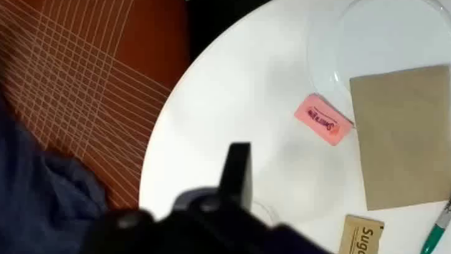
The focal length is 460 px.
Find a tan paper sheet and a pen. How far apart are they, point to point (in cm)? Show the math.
Tan paper sheet: pixel (402, 137), depth ≈ 51.6 cm
Pen: pixel (449, 210), depth ≈ 53.1 cm
Difference in the image plane ≈ 10.4 cm
Depth difference = 53.1 − 51.6 = 1.5 cm
Distance = √(difference in the image plane² + depth difference²) = √(10.4² + 1.5²) = 10.5 cm
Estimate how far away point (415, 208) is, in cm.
54.1
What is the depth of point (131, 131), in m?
0.82
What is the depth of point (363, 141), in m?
0.52
